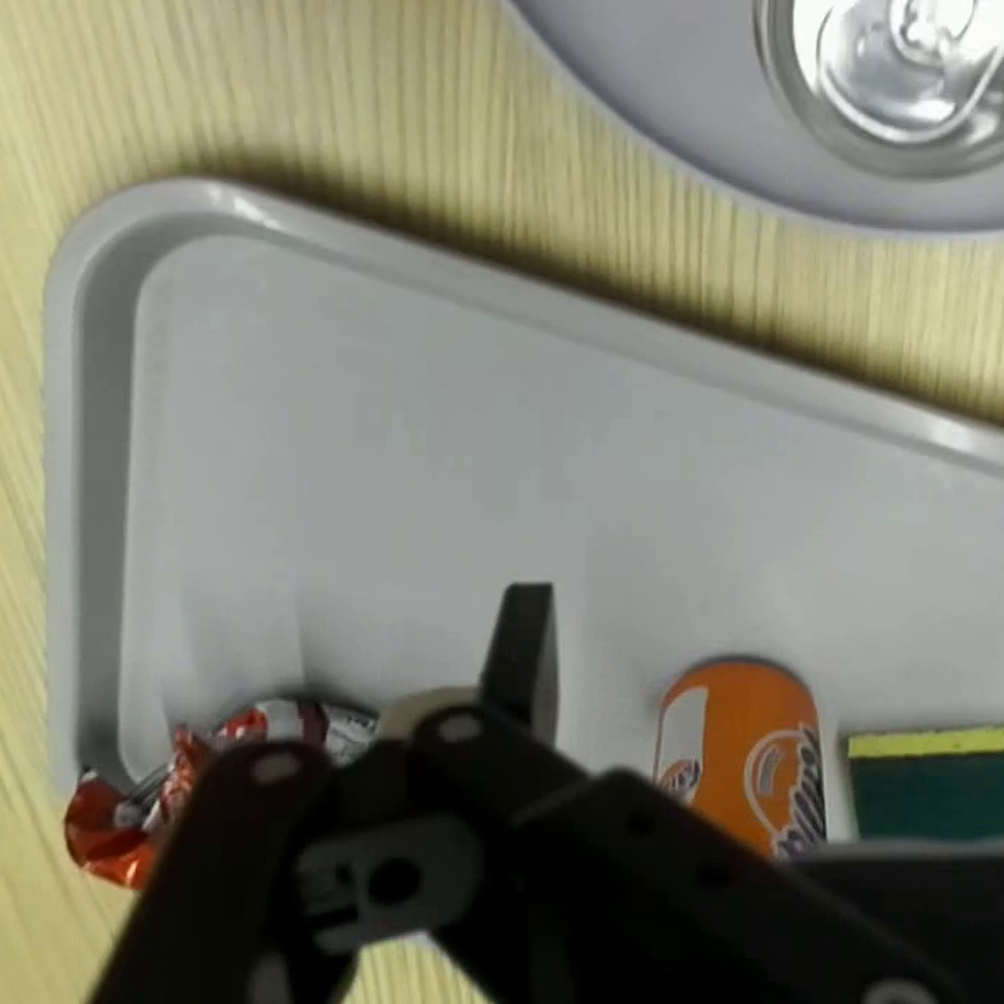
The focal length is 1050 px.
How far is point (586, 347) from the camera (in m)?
0.300
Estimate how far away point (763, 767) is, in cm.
32.3
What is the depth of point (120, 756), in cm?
39.6
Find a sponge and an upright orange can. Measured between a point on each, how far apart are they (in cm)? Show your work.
Sponge: pixel (953, 792), depth ≈ 36.6 cm
Upright orange can: pixel (736, 748), depth ≈ 32.7 cm
Offset across the image ≈ 8.3 cm
Depth offset = 36.6 − 32.7 = 3.9 cm
Total distance = √(offset across the image² + depth offset²) = √(8.3² + 3.9²) = 9.2 cm
